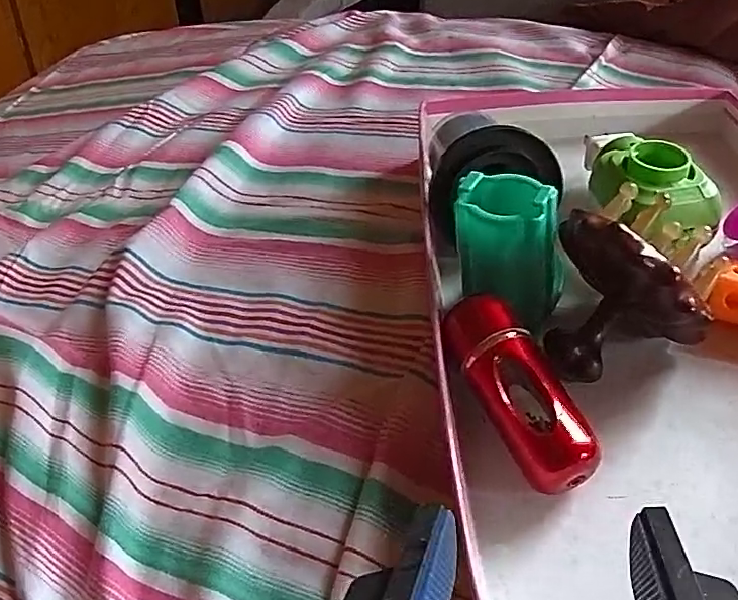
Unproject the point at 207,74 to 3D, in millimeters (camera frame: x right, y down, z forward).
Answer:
(-143, -186, 486)

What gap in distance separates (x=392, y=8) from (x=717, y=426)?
1.057 metres

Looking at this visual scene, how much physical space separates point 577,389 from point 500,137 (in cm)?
10.7

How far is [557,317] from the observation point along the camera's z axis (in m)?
0.235

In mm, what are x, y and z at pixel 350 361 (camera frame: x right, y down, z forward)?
(-7, 24, 244)

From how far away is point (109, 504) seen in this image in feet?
0.661

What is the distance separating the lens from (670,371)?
0.206 metres

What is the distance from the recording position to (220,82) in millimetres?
484

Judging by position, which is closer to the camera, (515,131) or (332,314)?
(515,131)

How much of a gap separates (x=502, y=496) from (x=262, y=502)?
8.0 centimetres

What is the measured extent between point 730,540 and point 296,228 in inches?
9.77

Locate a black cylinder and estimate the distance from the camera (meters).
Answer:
(500, 150), 0.245 meters

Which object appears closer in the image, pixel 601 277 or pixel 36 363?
pixel 601 277

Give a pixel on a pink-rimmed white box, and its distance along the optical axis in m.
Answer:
(606, 564), 0.161 m

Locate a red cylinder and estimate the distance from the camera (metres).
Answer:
(525, 407), 0.181 metres

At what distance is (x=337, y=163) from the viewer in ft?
1.195

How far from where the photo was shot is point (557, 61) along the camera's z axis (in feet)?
1.413

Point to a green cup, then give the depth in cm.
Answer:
[505,245], 20.6 cm

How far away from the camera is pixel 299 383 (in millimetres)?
241

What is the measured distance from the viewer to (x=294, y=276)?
0.960ft

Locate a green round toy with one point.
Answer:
(651, 180)
